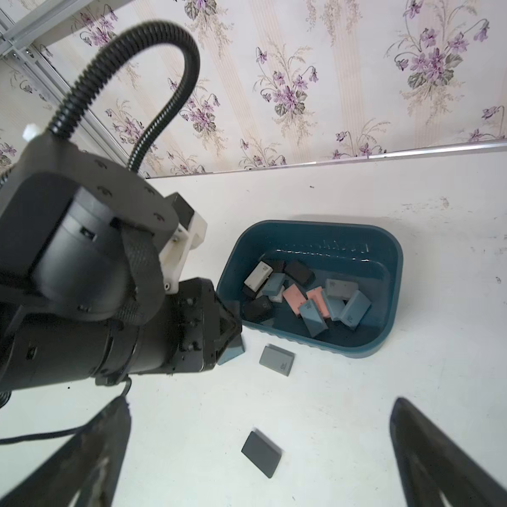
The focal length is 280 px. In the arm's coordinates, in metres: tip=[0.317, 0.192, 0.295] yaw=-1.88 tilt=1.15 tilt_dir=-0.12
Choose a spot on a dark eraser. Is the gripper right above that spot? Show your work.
Dark eraser: pixel (261, 451)
Where the gripper would land: (359, 464)
Error right in the image ≈ -0.111 m
Error up in the image ≈ 0.013 m
Image right, in the arm's axes = (cos(yaw), sin(yaw)) = (cos(-1.88), sin(-1.88)) = (-0.304, -0.953)
Image up, in the arm's axes = (-sin(yaw), cos(yaw)) = (0.953, -0.304)
Move = error right × image right + error up × image up = -0.111 × (-0.304, -0.953) + 0.013 × (0.953, -0.304) = (0.046, 0.102) m
Goal = tip + move = (0.317, 0.192) + (0.046, 0.102) = (0.363, 0.294) m
Distance to move = √(0.046² + 0.102²) = 0.112 m
Lined up (within 0.02 m)? 0.112 ≥ 0.02, so no
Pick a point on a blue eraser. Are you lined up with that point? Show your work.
Blue eraser: pixel (357, 307)
Where the gripper would land: (359, 464)
Error right in the image ≈ 0.032 m
Error up in the image ≈ 0.159 m
Image right, in the arm's axes = (cos(yaw), sin(yaw)) = (cos(-1.88), sin(-1.88)) = (-0.304, -0.953)
Image up, in the arm's axes = (-sin(yaw), cos(yaw)) = (0.953, -0.304)
Move = error right × image right + error up × image up = 0.032 × (-0.304, -0.953) + 0.159 × (0.953, -0.304) = (0.142, -0.079) m
Goal = tip + move = (0.317, 0.192) + (0.142, -0.079) = (0.459, 0.113) m
Distance to move = √(0.142² + (-0.079)²) = 0.162 m
Lined up (within 0.02 m)? 0.162 ≥ 0.02, so no
